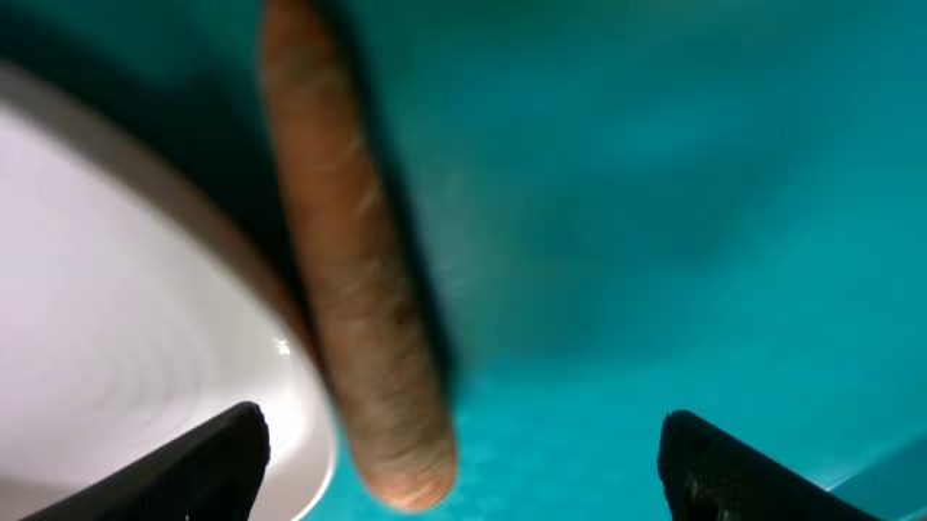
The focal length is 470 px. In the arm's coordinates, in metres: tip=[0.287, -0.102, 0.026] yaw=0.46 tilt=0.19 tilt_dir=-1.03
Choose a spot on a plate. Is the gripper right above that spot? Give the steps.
Plate: at (152, 335)
Where the gripper would land: (459, 317)
Error right in the picture ≈ -0.077 m
Error up in the picture ≈ -0.002 m
Picture right, in the arm's axes = (cos(yaw), sin(yaw)) = (cos(0.46), sin(0.46)) = (0.896, 0.444)
Picture up, in the arm's axes = (-sin(yaw), cos(yaw)) = (-0.444, 0.896)
Move = error right × picture right + error up × picture up = -0.077 × (0.896, 0.444) + (-0.002) × (-0.444, 0.896) = (-0.068, -0.036) m
New position = tip + move = (0.287, -0.102) + (-0.068, -0.036) = (0.219, -0.138) m
Distance to move = √((-0.068)² + (-0.036)²) = 0.077 m
Lined up (within 0.02 m)? 0.077 ≥ 0.02, so no
